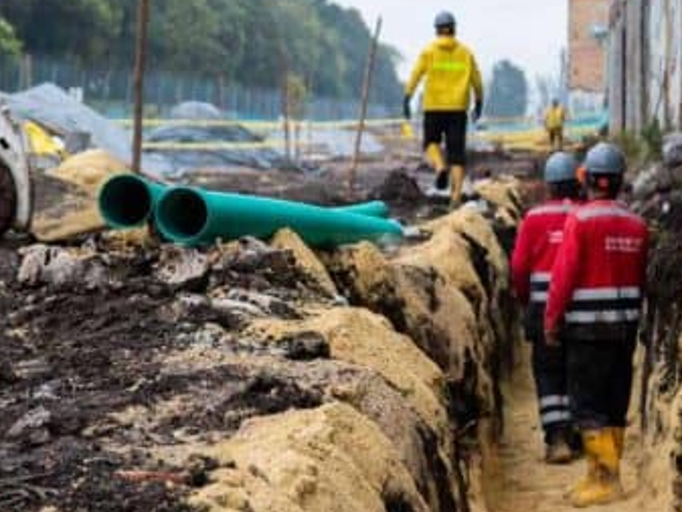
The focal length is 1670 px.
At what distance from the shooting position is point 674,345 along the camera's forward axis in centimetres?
931

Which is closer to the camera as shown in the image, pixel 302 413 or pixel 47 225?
pixel 302 413

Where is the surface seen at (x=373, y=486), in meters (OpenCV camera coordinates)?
(0.09, 0.65, 4.74)

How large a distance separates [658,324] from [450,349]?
1.85 meters

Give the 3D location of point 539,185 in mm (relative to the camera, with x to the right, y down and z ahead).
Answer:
(2618, -935, 22066)

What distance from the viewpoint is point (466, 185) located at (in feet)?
59.9

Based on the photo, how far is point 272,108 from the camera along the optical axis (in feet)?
253

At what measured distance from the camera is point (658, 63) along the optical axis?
23.8m

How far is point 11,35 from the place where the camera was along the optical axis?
1956 inches

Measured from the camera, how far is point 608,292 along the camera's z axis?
926 cm

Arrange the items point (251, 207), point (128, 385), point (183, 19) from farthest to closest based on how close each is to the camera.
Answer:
1. point (183, 19)
2. point (251, 207)
3. point (128, 385)

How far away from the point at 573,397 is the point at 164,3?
64.3 metres

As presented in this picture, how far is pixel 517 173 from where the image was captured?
26075mm

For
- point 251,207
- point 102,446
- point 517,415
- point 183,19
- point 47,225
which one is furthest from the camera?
point 183,19

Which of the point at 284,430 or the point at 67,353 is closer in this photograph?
the point at 284,430

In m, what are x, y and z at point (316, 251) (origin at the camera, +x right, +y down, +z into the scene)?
(-0.12, -0.02, 8.54)

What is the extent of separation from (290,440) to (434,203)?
12.5m

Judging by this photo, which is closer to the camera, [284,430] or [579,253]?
[284,430]

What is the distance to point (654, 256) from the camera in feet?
35.2

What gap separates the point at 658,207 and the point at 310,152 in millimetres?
30774

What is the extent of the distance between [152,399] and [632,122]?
2543cm

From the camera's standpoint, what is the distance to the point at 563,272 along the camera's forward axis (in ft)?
30.1

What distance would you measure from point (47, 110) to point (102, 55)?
3594cm
